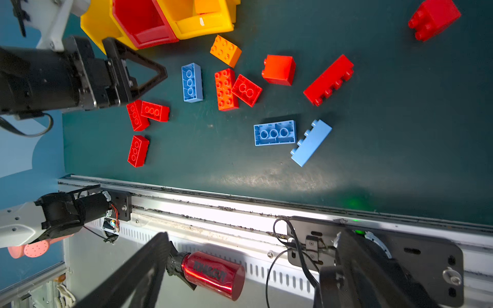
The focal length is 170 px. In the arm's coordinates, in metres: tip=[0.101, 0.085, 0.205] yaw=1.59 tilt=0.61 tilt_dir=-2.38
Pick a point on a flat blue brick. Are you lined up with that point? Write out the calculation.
Flat blue brick: at (275, 132)
Going straight down, the gripper lands at: (297, 173)
Gap right in the picture ≈ -0.032 m
Gap up in the picture ≈ 0.061 m
Picture right, in the arm's axes = (cos(yaw), sin(yaw)) = (cos(1.59), sin(1.59)) = (-0.019, 1.000)
Picture up, in the arm's axes = (-sin(yaw), cos(yaw)) = (-1.000, -0.019)
Move = gap right · picture right + gap up · picture up = -0.032 · (-0.019, 1.000) + 0.061 · (-1.000, -0.019) = (-0.060, -0.033) m
Goal = tip + move = (0.101, 0.085) + (-0.060, -0.033) = (0.041, 0.052) m
Distance to move = √((-0.060)² + (-0.033)²) = 0.068 m
Lined up (within 0.02 m)? 0.068 ≥ 0.02, so no
